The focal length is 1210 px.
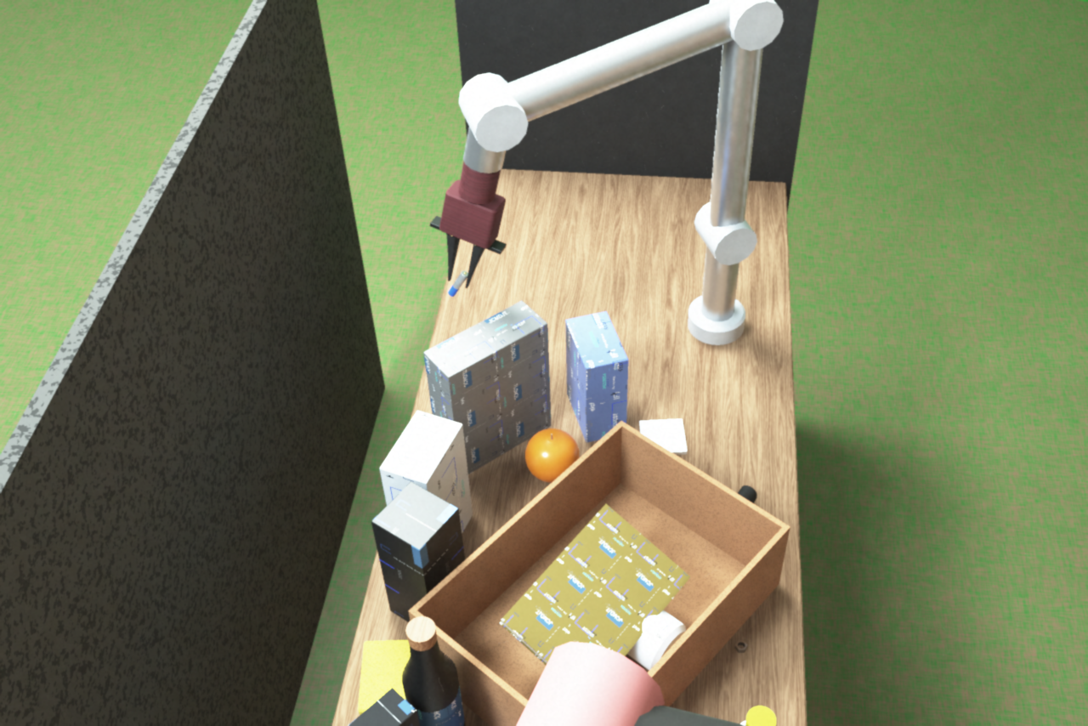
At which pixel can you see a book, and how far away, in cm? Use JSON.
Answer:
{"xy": [596, 591], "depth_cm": 142.2}

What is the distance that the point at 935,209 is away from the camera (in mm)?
3010

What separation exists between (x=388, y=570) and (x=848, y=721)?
100.4 centimetres

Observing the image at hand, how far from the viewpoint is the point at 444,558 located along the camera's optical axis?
141.5 cm

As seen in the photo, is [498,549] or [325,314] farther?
[325,314]

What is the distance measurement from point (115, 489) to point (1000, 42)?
3.036 m

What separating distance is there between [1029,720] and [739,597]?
3.039ft

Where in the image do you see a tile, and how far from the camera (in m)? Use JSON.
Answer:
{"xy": [665, 433], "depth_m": 1.699}

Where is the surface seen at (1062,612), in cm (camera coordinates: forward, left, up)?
(219.5, -94.1, -45.2)

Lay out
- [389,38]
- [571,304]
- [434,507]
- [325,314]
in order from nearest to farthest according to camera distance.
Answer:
1. [434,507]
2. [571,304]
3. [325,314]
4. [389,38]

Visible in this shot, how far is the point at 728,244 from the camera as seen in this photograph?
66.49 inches

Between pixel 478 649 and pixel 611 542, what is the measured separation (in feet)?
0.683

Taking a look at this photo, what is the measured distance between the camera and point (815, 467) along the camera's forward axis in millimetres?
2446

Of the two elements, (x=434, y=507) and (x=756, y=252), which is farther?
(x=756, y=252)

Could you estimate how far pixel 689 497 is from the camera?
154.4 centimetres

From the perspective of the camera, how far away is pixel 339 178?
2.174 metres

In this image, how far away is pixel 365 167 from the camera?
3195 millimetres

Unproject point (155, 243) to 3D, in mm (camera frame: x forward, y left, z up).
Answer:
(1419, 455, 140)

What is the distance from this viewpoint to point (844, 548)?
2.306 meters
